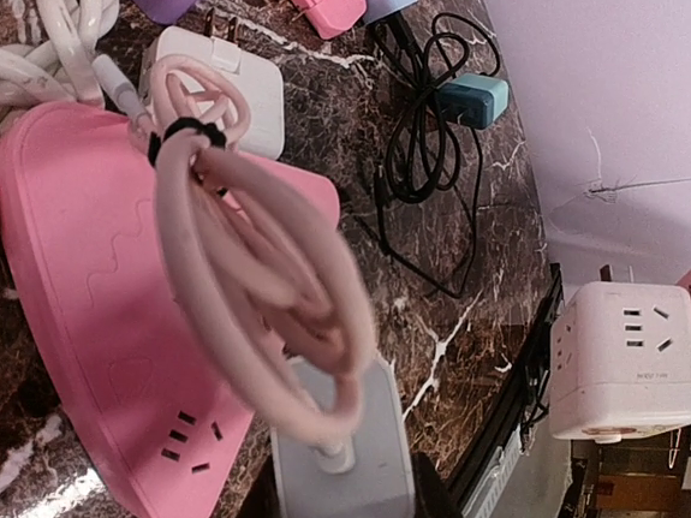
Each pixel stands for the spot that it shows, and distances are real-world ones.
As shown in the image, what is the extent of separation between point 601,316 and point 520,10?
25.38 inches

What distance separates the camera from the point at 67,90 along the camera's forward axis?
0.087 meters

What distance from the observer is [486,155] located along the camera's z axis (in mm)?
424

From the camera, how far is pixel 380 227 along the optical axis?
0.836 feet

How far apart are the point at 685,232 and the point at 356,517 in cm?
75.2

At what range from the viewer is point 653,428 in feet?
0.400

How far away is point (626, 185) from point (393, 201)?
1.784 ft

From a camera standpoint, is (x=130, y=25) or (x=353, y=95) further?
(x=353, y=95)

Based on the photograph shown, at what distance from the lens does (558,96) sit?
58.9 centimetres

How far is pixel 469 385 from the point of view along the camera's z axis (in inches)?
13.49

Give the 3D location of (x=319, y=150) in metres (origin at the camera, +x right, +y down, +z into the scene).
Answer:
(-0.014, -0.059, 0.218)

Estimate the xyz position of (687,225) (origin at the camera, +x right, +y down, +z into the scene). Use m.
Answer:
(0.583, -0.056, 0.532)

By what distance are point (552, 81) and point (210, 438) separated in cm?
70.0

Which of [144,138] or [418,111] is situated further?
[418,111]

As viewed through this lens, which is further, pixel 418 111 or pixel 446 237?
pixel 446 237

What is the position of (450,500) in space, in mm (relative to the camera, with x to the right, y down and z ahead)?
(21, 47, 70)

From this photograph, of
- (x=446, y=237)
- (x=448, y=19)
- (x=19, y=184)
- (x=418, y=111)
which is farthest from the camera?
(x=448, y=19)

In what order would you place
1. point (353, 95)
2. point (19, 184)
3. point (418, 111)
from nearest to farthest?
point (19, 184), point (353, 95), point (418, 111)

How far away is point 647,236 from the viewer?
1.915ft

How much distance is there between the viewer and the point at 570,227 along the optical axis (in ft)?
2.174

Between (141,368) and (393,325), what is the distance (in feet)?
0.595

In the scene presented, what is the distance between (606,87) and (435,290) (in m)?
0.518

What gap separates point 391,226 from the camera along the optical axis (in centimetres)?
26.5
